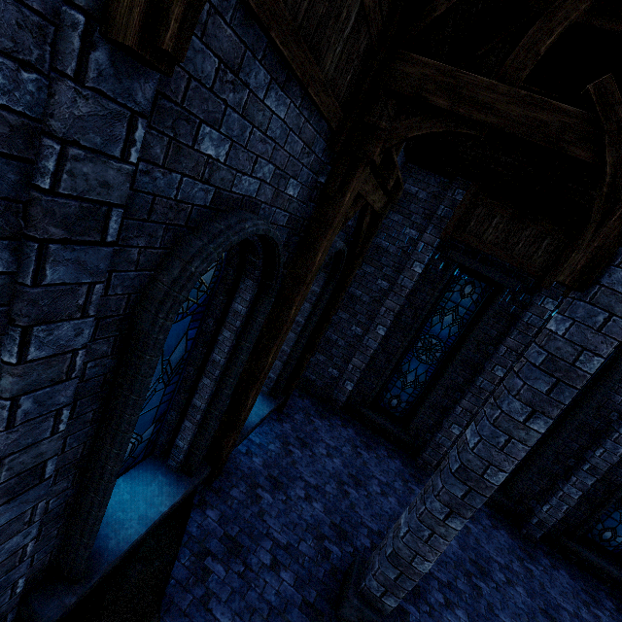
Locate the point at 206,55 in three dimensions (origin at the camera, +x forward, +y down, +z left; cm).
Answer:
(182, -149, 61)

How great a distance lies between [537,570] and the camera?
7.29 m

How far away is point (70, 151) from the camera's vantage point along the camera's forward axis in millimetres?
1411

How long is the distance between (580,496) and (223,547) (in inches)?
333

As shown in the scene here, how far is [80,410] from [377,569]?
4413 millimetres

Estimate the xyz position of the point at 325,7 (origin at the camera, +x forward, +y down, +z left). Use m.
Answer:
(2.42, -2.36, -0.11)

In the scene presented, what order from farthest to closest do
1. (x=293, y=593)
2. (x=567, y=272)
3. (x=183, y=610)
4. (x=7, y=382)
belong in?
(x=293, y=593)
(x=183, y=610)
(x=567, y=272)
(x=7, y=382)

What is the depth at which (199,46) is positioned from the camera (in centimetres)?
175

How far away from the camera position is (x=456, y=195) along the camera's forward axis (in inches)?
297

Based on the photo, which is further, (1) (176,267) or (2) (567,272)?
(2) (567,272)

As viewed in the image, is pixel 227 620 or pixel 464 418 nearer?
pixel 227 620

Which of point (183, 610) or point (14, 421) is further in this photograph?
point (183, 610)

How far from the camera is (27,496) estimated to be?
90.0 inches

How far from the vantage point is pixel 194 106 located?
1920mm

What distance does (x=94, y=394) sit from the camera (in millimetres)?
2447

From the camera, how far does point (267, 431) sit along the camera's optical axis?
7426 mm

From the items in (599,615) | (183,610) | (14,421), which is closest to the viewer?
(14,421)

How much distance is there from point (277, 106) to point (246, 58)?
54 centimetres

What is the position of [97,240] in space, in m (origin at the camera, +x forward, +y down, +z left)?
(1.74, -0.39, 1.20)

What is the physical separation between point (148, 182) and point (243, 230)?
0.83 metres

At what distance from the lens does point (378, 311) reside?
28.4 feet

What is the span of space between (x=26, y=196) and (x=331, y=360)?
8383 mm

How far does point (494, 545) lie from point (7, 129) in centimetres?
1043
